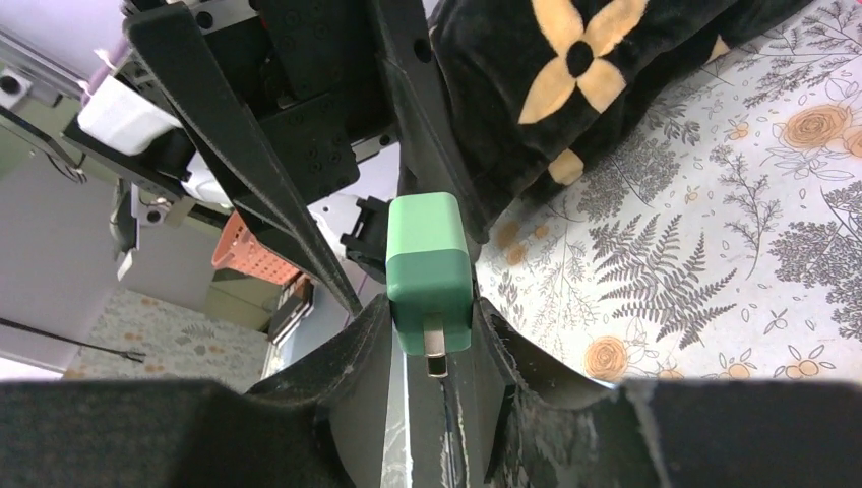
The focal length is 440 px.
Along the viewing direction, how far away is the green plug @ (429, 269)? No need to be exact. 5 in
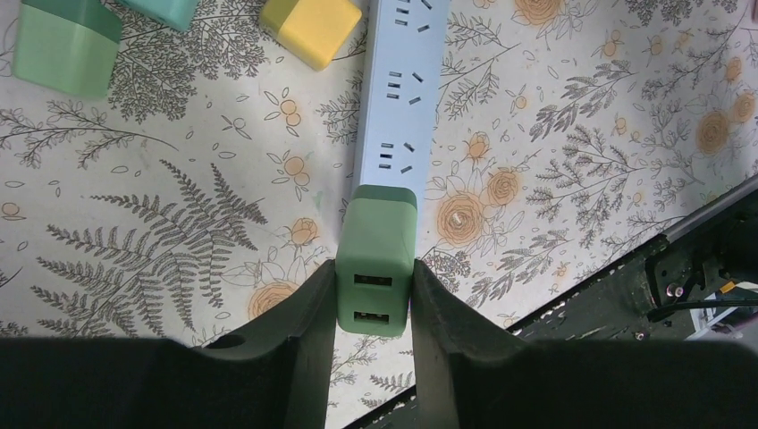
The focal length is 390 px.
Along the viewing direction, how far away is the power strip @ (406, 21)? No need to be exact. 9 in
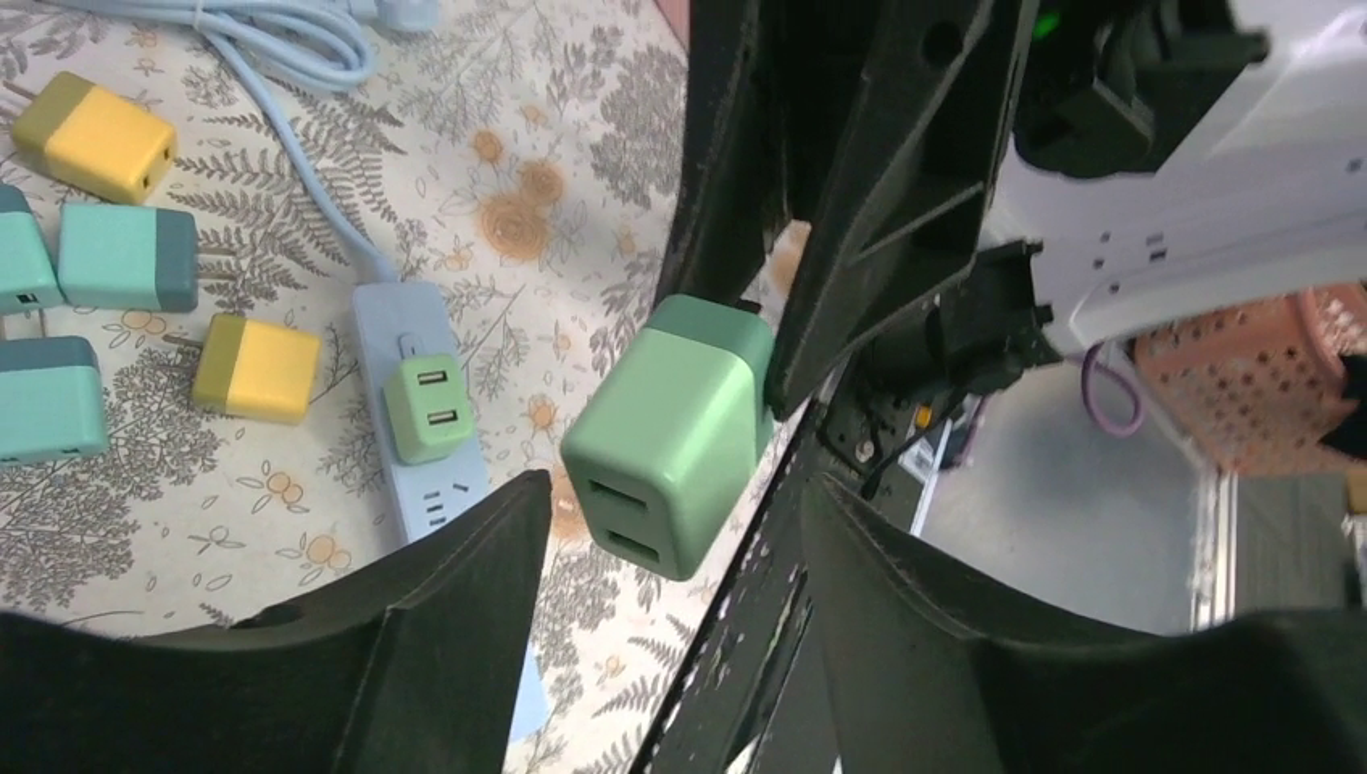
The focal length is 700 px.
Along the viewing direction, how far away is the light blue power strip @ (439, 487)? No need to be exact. 13 in
